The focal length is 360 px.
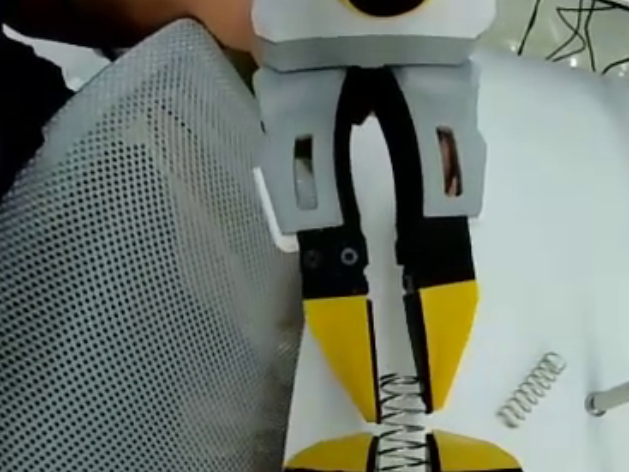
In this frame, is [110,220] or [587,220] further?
[587,220]

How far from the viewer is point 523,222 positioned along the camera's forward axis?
244 mm

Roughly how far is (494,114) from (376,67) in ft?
0.868

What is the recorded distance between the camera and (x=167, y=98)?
0.177m

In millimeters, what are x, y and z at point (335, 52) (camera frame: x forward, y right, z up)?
(107, 4, 59)

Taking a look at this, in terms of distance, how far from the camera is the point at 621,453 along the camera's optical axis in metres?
0.130

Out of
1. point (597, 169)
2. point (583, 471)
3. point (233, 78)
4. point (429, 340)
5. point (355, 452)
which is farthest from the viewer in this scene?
point (597, 169)

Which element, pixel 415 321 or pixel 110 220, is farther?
pixel 110 220

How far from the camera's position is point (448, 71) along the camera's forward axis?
0.371 ft

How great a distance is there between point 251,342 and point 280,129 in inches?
5.85

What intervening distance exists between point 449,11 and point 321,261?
0.296ft

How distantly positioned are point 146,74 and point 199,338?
0.475 ft

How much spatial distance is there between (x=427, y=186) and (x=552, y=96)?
14.01 inches

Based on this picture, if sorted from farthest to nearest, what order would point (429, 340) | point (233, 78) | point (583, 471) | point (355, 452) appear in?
point (233, 78), point (583, 471), point (429, 340), point (355, 452)

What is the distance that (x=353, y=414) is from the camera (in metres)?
0.190

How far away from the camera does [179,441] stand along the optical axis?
167 mm

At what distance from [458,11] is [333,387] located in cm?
19.7

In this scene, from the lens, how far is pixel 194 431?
177mm

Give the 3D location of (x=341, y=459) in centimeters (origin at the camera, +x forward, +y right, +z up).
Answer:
(8.4, 0.5, -5.9)

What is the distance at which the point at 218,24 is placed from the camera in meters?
0.184

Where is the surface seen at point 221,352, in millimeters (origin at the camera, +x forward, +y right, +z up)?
(204, -57, -67)

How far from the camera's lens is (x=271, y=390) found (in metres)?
0.227

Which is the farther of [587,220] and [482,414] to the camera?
[587,220]
